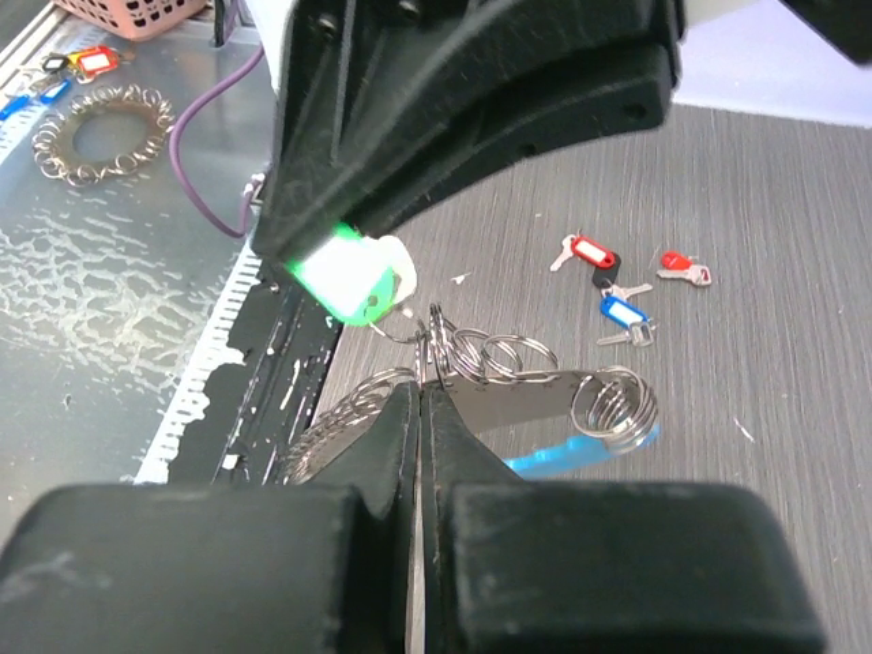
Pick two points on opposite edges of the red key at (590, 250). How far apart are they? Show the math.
Real size ≈ 4.6 cm
Endpoints: (574, 241), (613, 264)
Apparent size = sqrt((613 - 574)^2 + (264 - 241)^2) = 45 px
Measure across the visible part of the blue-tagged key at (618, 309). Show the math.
Real size ≈ 4.0 cm
Endpoints: (602, 299), (637, 322)
Apparent size = sqrt((637 - 602)^2 + (322 - 299)^2) = 42 px
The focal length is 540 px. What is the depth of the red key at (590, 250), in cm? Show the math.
Distance = focal length * real size / apparent size = 540 * 4.6 / 45 = 55.2 cm
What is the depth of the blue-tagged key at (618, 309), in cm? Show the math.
Distance = focal length * real size / apparent size = 540 * 4.0 / 42 = 51.4 cm
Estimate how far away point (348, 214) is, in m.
0.160
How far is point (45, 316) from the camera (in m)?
0.526
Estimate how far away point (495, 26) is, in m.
0.119
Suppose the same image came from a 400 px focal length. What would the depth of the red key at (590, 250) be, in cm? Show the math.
Distance = focal length * real size / apparent size = 400 * 4.6 / 45 = 40.9 cm
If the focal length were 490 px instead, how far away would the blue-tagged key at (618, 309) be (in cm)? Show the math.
Distance = focal length * real size / apparent size = 490 * 4.0 / 42 = 46.7 cm
